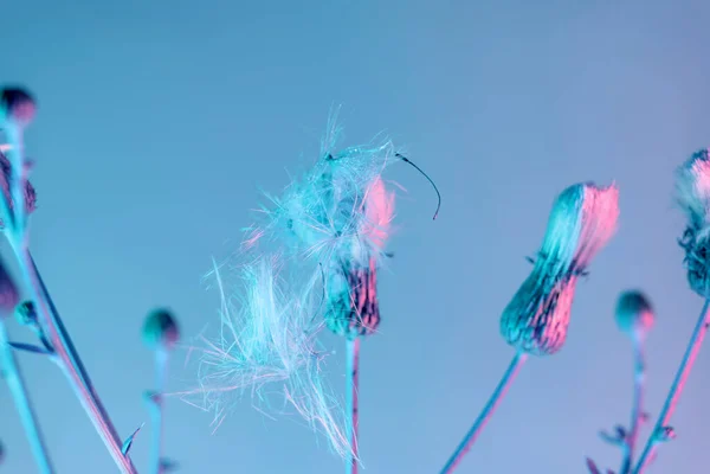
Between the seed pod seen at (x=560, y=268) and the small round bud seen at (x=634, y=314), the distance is 1 cm.
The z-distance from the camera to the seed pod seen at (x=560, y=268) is 10 cm.
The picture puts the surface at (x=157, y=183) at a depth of 13 cm.
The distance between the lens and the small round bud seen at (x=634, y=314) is 10 cm.
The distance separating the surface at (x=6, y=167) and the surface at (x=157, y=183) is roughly 5 cm.
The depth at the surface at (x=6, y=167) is 9 cm.
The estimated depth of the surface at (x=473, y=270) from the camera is 14 cm.
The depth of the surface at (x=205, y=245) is 14 cm.
